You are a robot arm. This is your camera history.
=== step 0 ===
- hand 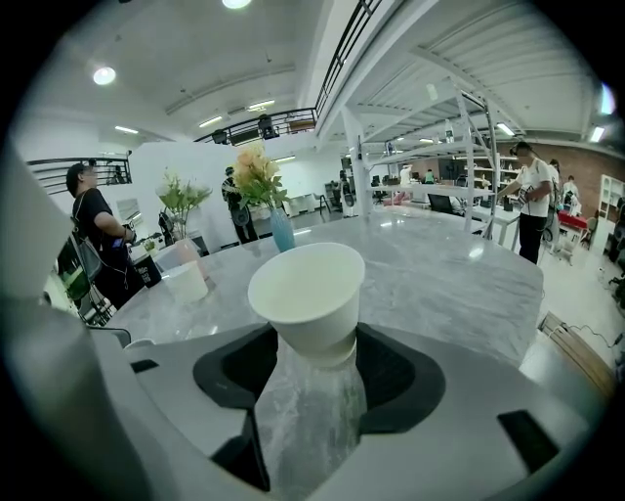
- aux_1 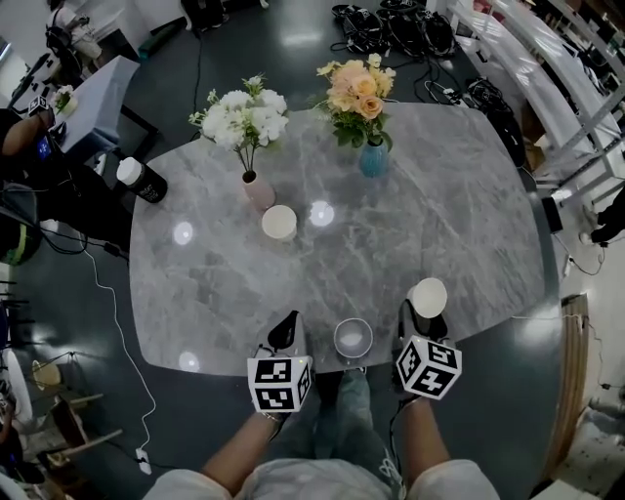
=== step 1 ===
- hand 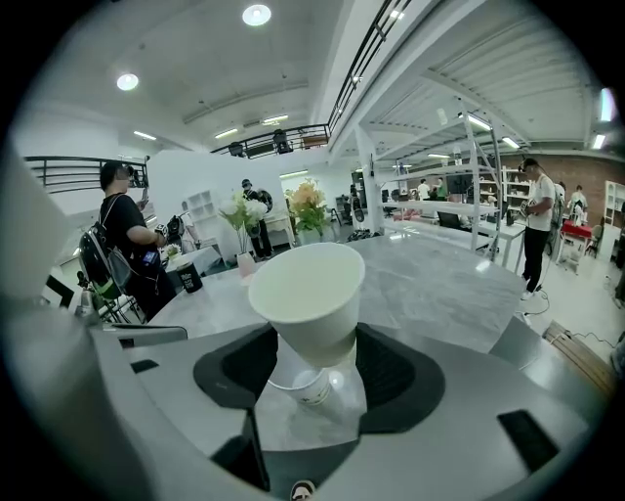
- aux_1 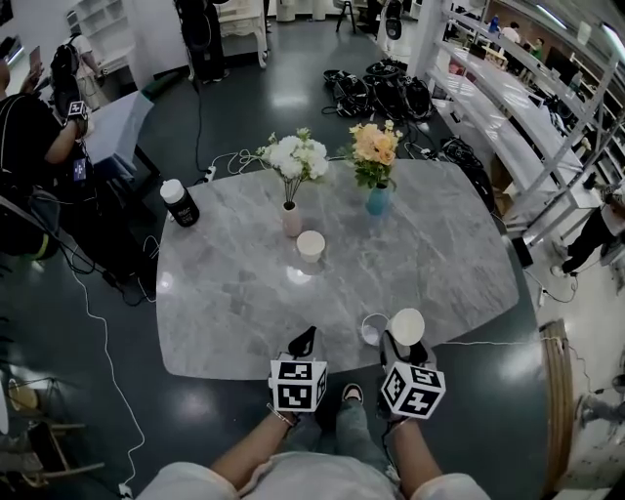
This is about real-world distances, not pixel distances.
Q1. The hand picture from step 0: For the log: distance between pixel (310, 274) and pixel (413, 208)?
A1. 3008 mm

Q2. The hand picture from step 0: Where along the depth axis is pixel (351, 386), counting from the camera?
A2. 103 mm

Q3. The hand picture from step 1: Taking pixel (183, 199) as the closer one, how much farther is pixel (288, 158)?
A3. 1480 mm

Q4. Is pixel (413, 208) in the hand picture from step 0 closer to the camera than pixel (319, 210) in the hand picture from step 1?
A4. no

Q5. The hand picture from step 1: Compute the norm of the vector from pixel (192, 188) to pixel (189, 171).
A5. 443 mm

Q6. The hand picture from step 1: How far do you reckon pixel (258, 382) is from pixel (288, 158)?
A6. 5248 mm

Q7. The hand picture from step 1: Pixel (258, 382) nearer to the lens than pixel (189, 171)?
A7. yes

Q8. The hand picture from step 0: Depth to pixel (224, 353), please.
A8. 52 mm

